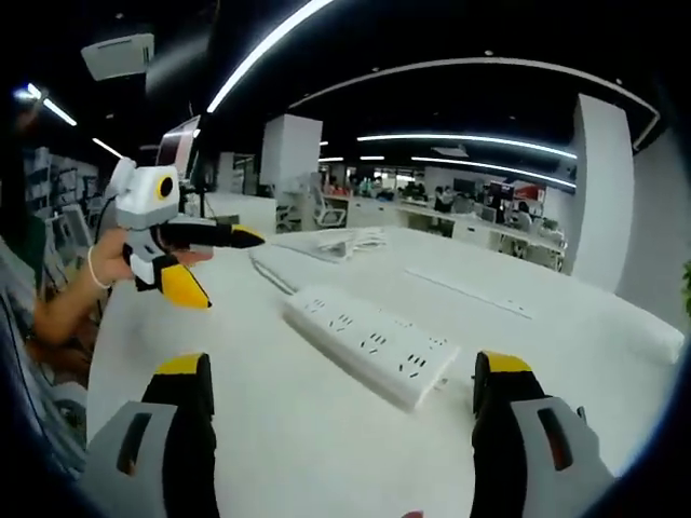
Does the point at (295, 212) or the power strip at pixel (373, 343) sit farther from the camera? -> The point at (295, 212).
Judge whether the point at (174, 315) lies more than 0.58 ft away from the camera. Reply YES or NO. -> YES.
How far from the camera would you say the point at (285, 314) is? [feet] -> About 1.0 ft.
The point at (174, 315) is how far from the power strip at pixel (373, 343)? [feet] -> About 0.9 ft.
